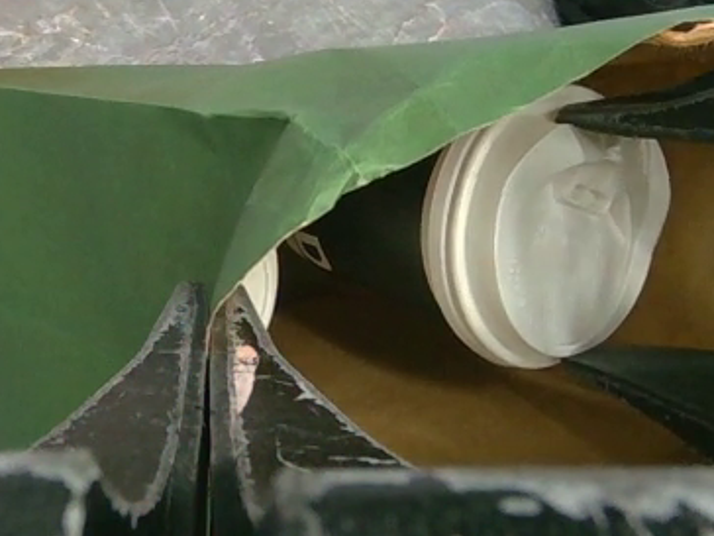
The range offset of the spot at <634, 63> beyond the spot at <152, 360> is 12.7 cm.
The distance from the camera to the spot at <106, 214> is 17.5 cm.
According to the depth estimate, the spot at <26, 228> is 20.7 cm from the camera.
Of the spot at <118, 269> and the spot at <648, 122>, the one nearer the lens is the spot at <118, 269>.
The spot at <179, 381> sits 9.9 cm from the camera.
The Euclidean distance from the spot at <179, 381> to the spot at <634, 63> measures 17.6 cm.
